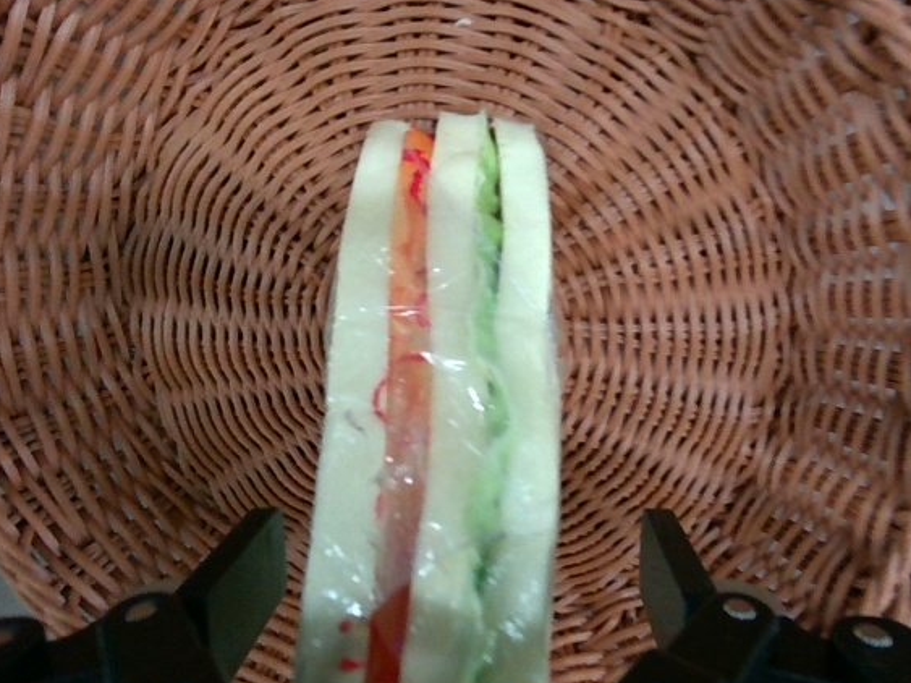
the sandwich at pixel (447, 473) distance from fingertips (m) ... 0.04
